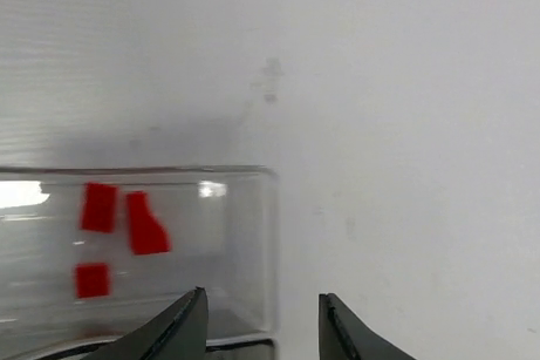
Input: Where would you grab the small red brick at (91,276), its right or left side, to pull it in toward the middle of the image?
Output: right
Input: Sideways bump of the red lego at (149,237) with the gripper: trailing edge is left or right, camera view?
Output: right
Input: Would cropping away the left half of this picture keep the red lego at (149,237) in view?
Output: no
